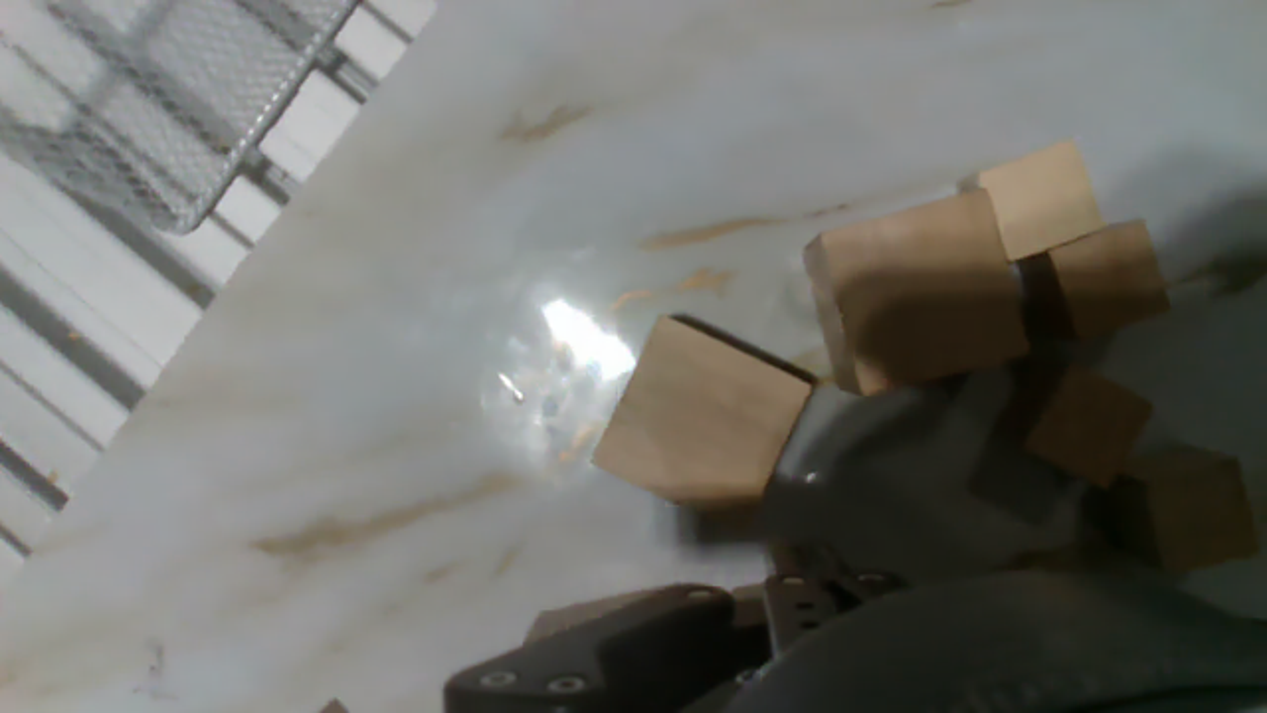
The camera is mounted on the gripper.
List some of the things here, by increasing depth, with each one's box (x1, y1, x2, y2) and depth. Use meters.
wooden block: [804, 190, 1029, 394]; 0.257 m
wooden block: [592, 317, 812, 507]; 0.262 m
wooden block: [1105, 446, 1259, 572]; 0.271 m
wooden block: [978, 141, 1105, 261]; 0.272 m
wooden block: [1022, 220, 1170, 339]; 0.273 m
wooden block: [1000, 360, 1152, 487]; 0.274 m
white wire mesh basket: [0, 0, 358, 232]; 0.319 m

